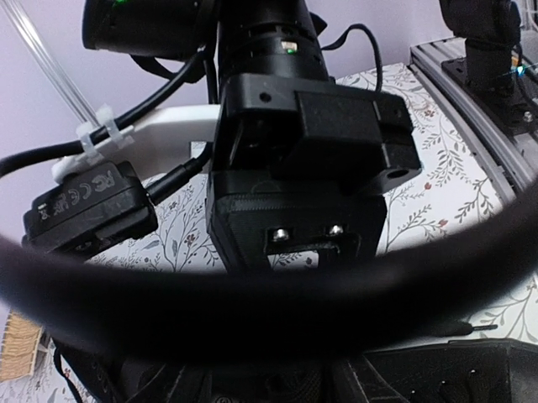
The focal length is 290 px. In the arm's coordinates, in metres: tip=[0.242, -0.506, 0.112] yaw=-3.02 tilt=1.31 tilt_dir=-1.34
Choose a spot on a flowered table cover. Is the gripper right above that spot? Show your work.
Flowered table cover: pixel (452, 196)
Spot straight below the gripper: (330, 384)
Offset right in the image ≈ 0.131 m
Offset up in the image ≈ 0.125 m
Image right, in the arm's axes = (cos(yaw), sin(yaw)) = (cos(-3.02), sin(-3.02)) = (-0.993, -0.121)
Image up, in the arm's axes = (-sin(yaw), cos(yaw)) = (0.121, -0.993)
Move = offset right * image right + offset up * image up = 0.131 * (-0.993, -0.121) + 0.125 * (0.121, -0.993) = (-0.115, -0.140) m
Goal = tip + move = (0.242, -0.506) + (-0.115, -0.140) = (0.127, -0.646) m
Distance to move = sqrt((-0.115)^2 + (-0.140)^2) = 0.181 m
Lined up (within 0.02 m)? 0.181 >= 0.02, so no
